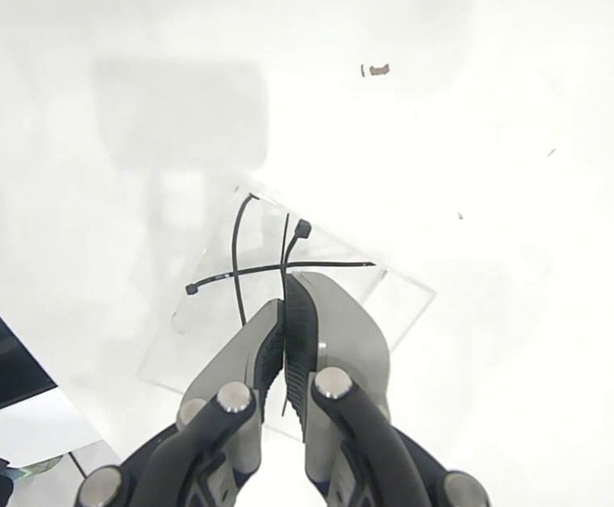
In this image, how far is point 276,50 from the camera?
15.8 centimetres

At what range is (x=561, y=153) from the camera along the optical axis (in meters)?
0.184

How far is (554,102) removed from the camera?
0.583 ft

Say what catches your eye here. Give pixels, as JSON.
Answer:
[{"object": "black zip tie", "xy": [298, 240]}, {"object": "clear flat tray", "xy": [402, 299]}]

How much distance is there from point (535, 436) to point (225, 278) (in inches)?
8.88

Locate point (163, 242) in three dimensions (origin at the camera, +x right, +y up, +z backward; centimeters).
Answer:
(-7.1, 0.4, -17.4)

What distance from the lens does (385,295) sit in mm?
196

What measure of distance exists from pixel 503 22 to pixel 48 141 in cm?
19.7

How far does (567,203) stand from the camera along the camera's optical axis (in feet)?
0.629

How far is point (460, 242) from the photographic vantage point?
0.628 ft

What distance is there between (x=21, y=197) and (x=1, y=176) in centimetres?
1.1

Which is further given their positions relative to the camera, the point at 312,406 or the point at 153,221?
the point at 153,221

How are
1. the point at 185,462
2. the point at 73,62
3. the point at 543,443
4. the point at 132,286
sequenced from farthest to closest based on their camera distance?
1. the point at 543,443
2. the point at 132,286
3. the point at 73,62
4. the point at 185,462

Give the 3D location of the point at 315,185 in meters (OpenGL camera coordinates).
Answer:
(0.003, 0.030, -0.176)

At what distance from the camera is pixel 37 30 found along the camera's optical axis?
0.479 ft

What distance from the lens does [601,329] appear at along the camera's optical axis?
8.50 inches

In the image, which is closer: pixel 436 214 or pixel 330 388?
pixel 330 388

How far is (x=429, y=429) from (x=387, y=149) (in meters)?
0.173
